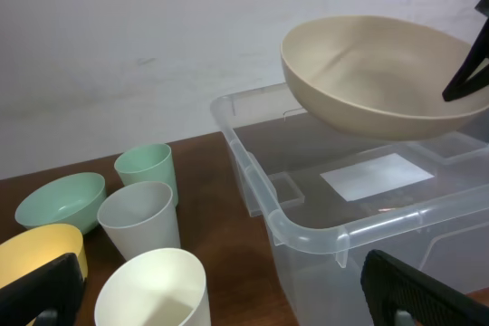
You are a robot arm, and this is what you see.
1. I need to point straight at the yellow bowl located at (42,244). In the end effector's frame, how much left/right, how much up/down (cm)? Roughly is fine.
You'd move 21 centimetres to the left and 16 centimetres down.
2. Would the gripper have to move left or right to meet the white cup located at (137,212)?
The white cup located at (137,212)? left.
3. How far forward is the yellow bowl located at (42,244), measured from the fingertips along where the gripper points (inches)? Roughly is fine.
Around 8 inches to go.
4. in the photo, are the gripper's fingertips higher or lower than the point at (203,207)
In the photo, the gripper's fingertips appear lower than the point at (203,207).
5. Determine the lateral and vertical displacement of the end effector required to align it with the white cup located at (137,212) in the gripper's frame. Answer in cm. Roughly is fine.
In gripper coordinates, pointing the fingers straight at the white cup located at (137,212) calls for a shift of 10 centimetres to the left and 12 centimetres down.
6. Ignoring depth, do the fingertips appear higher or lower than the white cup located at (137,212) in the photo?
The fingertips are lower in the photo.
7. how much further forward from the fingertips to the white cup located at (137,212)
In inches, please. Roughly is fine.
Roughly 8 inches.
